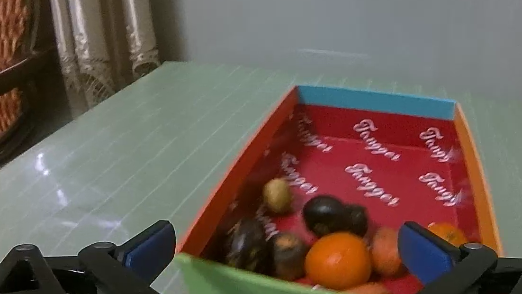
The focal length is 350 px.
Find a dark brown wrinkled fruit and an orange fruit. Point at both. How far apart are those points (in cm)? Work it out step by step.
Dark brown wrinkled fruit: pixel (247, 251), depth ≈ 19.3 cm
Orange fruit: pixel (339, 262), depth ≈ 18.8 cm
Difference in the image plane ≈ 5.2 cm
Depth difference = 19.3 − 18.8 = 0.5 cm
Distance = √(difference in the image plane² + depth difference²) = √(5.2² + 0.5²) = 5.2 cm
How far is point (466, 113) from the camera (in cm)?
42.4
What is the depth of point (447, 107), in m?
0.32
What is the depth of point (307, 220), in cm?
22.8
